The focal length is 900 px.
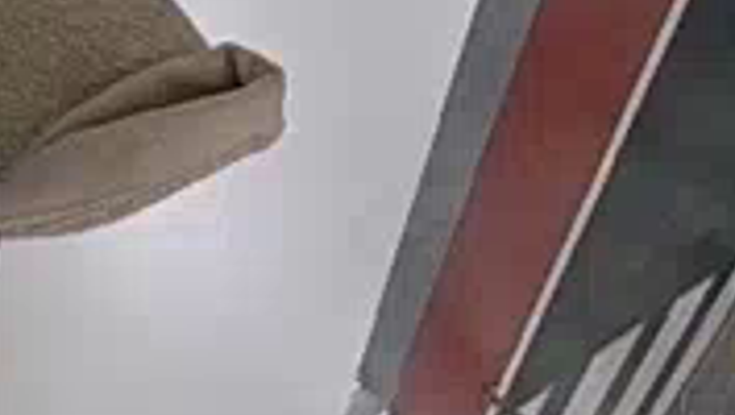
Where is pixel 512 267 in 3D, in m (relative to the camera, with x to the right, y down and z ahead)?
(0.515, 0.217, 3.292)

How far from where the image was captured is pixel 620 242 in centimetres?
392.1

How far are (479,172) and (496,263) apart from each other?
0.550 m

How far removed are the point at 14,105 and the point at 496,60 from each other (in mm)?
2321

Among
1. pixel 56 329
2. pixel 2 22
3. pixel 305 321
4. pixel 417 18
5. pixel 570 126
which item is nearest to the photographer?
pixel 2 22

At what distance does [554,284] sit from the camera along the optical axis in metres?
3.598

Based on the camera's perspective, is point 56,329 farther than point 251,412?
No

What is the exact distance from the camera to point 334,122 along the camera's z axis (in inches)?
21.84

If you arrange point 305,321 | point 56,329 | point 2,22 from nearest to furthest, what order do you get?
1. point 2,22
2. point 56,329
3. point 305,321

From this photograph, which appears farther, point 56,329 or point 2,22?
point 56,329

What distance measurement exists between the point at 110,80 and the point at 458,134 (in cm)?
235.0

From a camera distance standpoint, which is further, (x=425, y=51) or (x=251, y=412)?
(x=251, y=412)

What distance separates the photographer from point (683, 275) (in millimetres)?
4960

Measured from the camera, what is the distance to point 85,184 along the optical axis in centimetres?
18.8

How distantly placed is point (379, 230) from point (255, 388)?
149mm

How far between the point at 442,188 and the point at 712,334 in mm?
4235

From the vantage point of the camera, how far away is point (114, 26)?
0.224m

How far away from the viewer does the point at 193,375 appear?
594 mm

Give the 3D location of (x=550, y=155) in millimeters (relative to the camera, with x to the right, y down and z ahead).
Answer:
(596, -172, 3031)

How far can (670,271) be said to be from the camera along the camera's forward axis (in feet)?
15.479

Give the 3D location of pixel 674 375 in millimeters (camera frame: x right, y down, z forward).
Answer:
(2018, 1115, 6104)

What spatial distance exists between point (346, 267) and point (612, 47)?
8.037ft

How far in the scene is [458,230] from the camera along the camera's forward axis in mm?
2855
